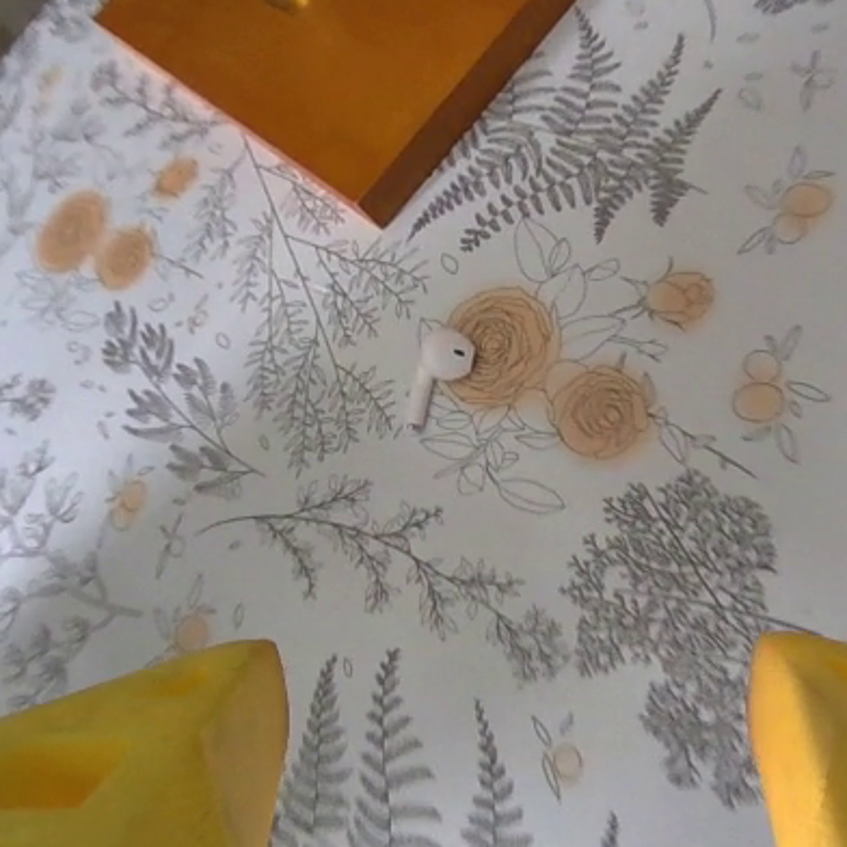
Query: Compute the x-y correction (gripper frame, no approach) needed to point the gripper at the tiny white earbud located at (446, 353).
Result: 1.8 centimeters left / 3.4 centimeters down
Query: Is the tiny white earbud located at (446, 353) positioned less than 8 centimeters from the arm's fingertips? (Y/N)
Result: N
